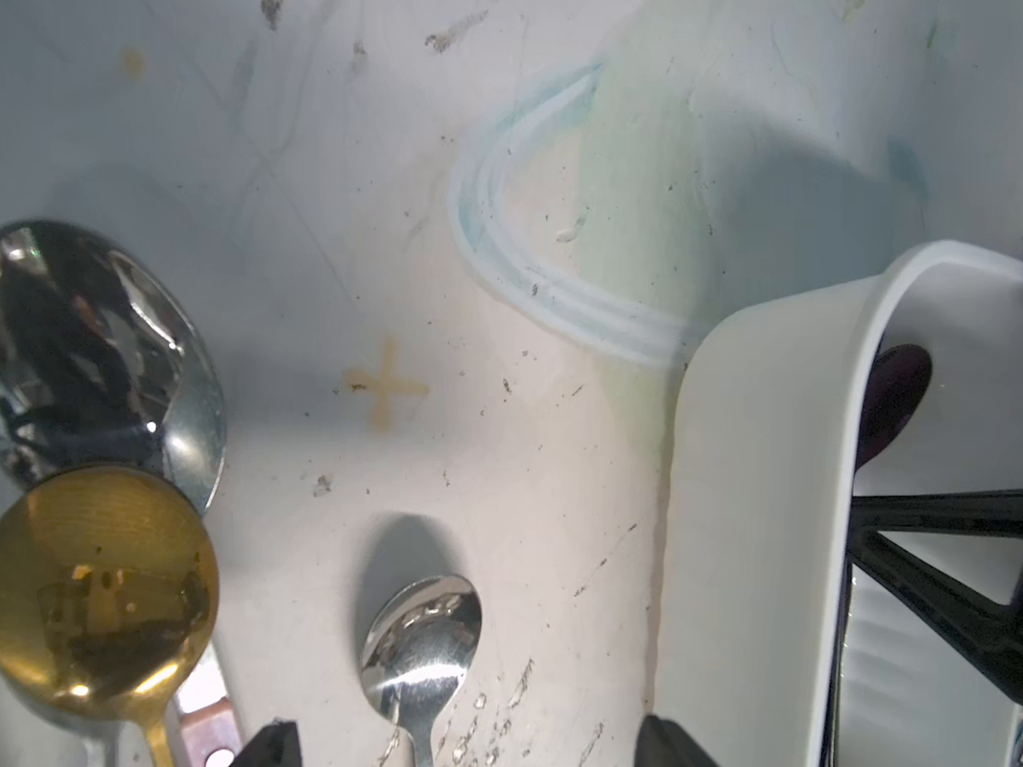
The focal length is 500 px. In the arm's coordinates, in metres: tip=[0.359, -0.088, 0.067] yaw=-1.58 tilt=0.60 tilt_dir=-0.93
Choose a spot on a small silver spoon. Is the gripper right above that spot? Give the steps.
Small silver spoon: pixel (422, 649)
Where the gripper would land: (405, 635)
Gap right in the image ≈ 0.004 m
Gap up in the image ≈ -0.004 m
Image right, in the arm's axes = (cos(yaw), sin(yaw)) = (cos(-1.58), sin(-1.58)) = (-0.009, -1.000)
Image up, in the arm's axes = (-sin(yaw), cos(yaw)) = (1.000, -0.009)
Move = gap right · image right + gap up · image up = 0.004 · (-0.009, -1.000) + (-0.004) · (1.000, -0.009) = (-0.004, -0.004) m
Target = tip + move = (0.359, -0.088) + (-0.004, -0.004) = (0.355, -0.092) m
Distance to move = √((-0.004)² + (-0.004)²) = 0.006 m
Lined up (within 0.02 m)? 0.006 < 0.02, so yes
